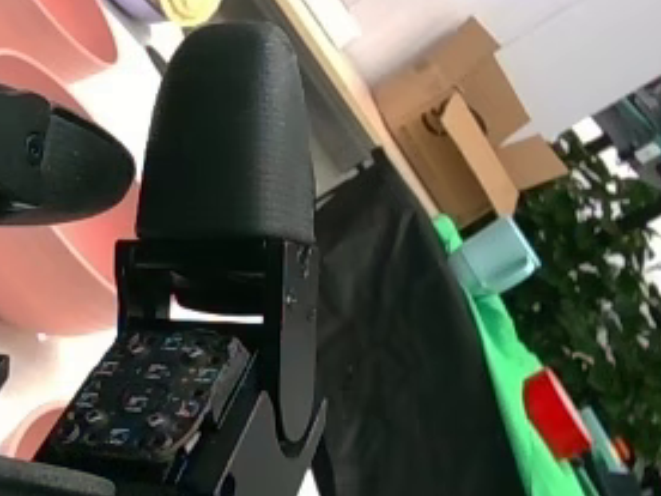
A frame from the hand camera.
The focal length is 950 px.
Which has the larger distance to the camera, point (358,422) or point (638,331)?
[A] point (638,331)
[B] point (358,422)
Answer: [A] point (638,331)
What is the distance between the camera and point (609,200)?
[A] 238 cm
[B] 1103 cm
[C] 661 cm
[D] 396 cm
Answer: [D] 396 cm
closest to cam between point (554,434) and point (458,32)?
[A] point (458,32)
[B] point (554,434)
Answer: [B] point (554,434)
What distance is point (626,257) from the camera at?
[A] 387 cm
[B] 629 cm
[C] 1023 cm
[D] 238 cm
Answer: [A] 387 cm
